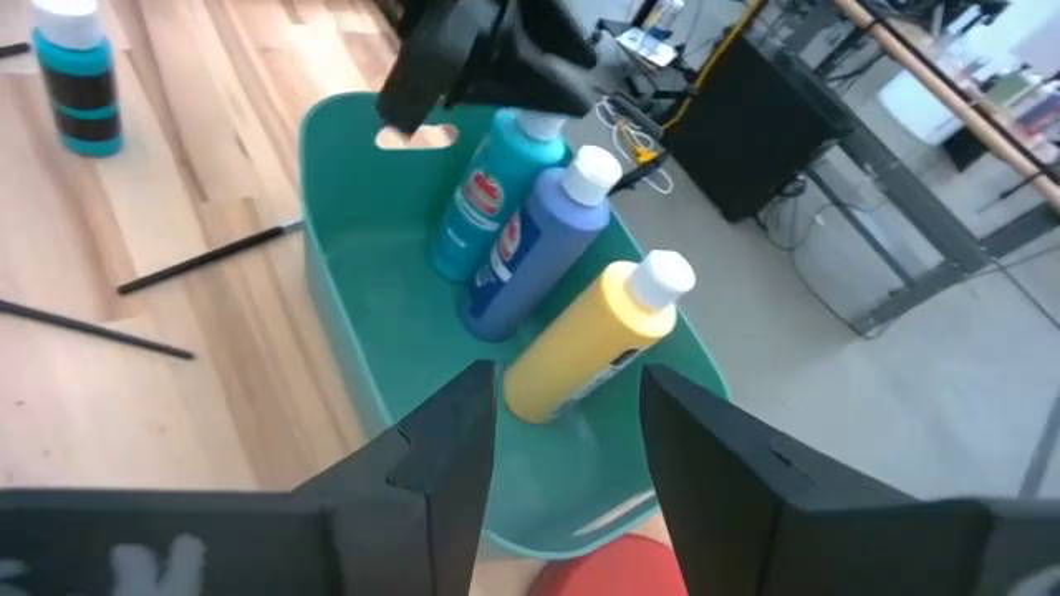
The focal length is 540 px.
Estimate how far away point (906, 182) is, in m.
2.071
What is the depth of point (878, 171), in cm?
211.8
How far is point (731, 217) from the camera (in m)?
2.402
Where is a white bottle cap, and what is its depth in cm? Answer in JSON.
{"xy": [539, 123], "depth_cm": 31.6}
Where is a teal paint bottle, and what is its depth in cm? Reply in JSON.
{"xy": [75, 55], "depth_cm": 29.4}
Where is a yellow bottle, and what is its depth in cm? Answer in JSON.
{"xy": [620, 317], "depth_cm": 28.1}
